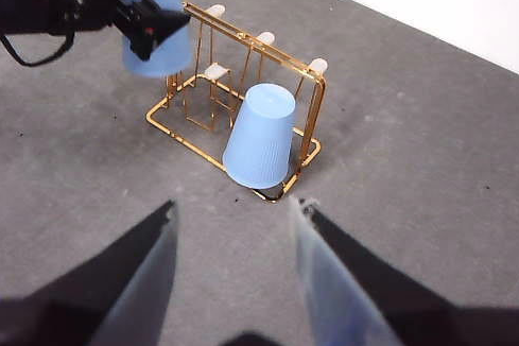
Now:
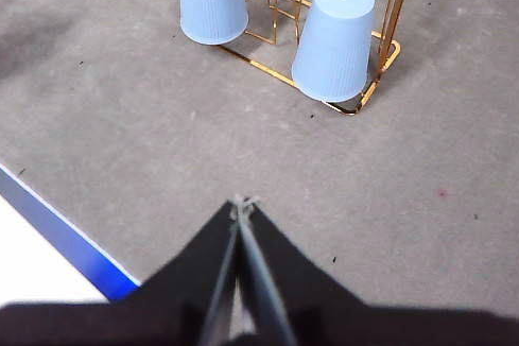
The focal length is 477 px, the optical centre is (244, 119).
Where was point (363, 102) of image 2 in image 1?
[284, 191]
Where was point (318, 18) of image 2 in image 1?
[248, 115]
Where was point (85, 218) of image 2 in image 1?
[5, 288]
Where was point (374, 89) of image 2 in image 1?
[295, 180]
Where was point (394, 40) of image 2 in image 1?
[313, 139]
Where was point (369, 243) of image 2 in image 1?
[280, 323]
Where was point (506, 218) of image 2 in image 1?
hidden
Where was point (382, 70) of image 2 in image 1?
[303, 164]
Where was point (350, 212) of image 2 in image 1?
[264, 293]
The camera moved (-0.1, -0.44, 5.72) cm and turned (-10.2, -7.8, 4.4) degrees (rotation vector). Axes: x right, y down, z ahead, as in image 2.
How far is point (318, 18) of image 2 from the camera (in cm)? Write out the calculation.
Match in image 1: (248, 115)
Lens distortion: small
With the camera's turn undone = (248, 115) rotated by (10.2, 7.8, -4.4) degrees = (311, 26)
Disparity in y = 26 - 18 = 8 px, too small to triangulate
Estimated depth ≈ 44.7 cm
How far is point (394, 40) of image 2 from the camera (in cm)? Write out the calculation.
Match in image 1: (313, 139)
Lens distortion: small
With the camera's turn undone = (313, 139) rotated by (10.2, 7.8, -4.4) degrees = (380, 45)
Disparity in x = 380 - 394 = -14 px
Pixels from centre = 380 - 244 = 136 px
Depth = (focal length × move right - pixels from centre × move ahead) / disparity = (477 × (-0.1) - 136 × 5.72) / (-14) = (-47.7 - 777.92) / (-14) = -825.62 / (-14) = 59.0 cm
